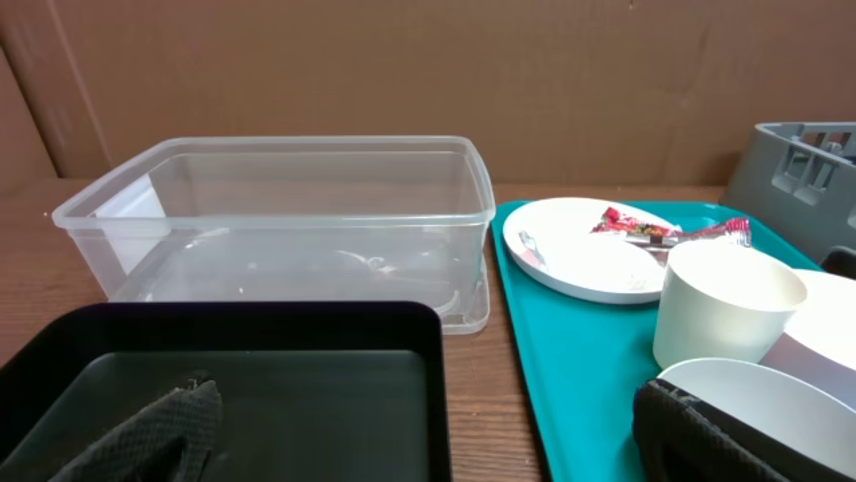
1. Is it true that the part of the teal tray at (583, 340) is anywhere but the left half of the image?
yes
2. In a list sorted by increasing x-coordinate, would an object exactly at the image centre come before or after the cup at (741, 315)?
before
